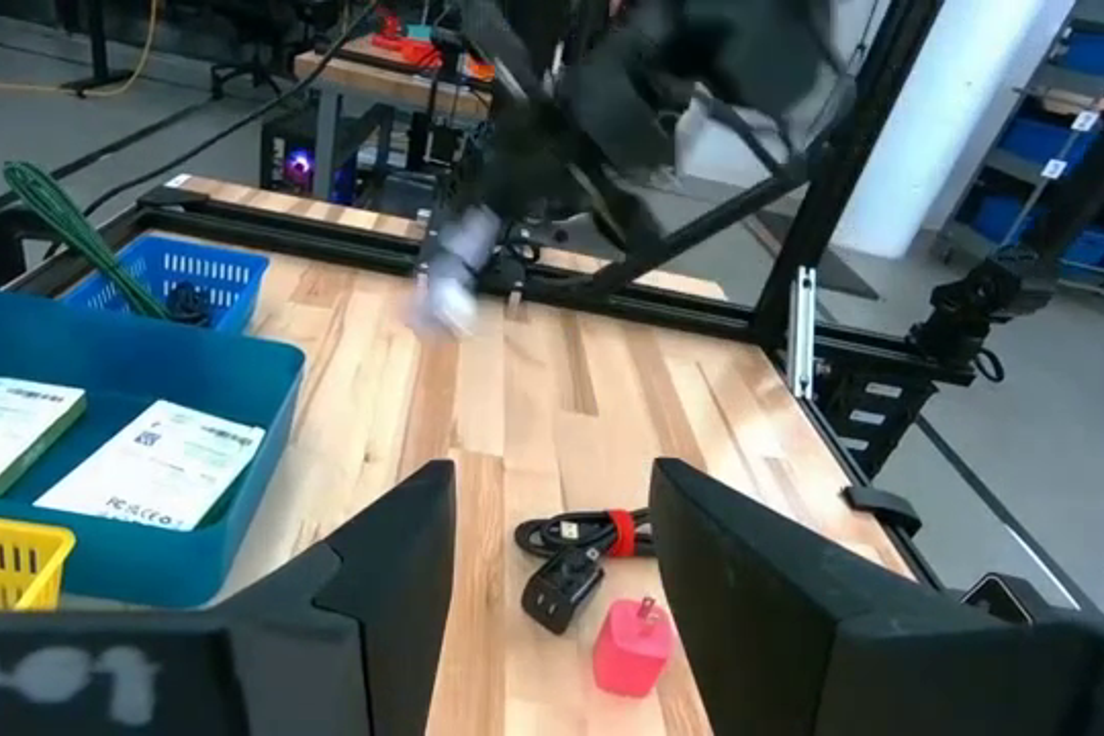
- Want the blue basket at 164,262 closer to the image centre? Push it from which side, left or right? Format: JSON
- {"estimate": "left"}
- Which side edge of the frame is the blue basket at 164,262 closest to: right or left? Format: JSON
- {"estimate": "left"}
- If this photo were printed on thin paper, held up to a light and viewed from the back, on which side would the teal bin at 133,358 be: right or left? Format: JSON
- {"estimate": "right"}
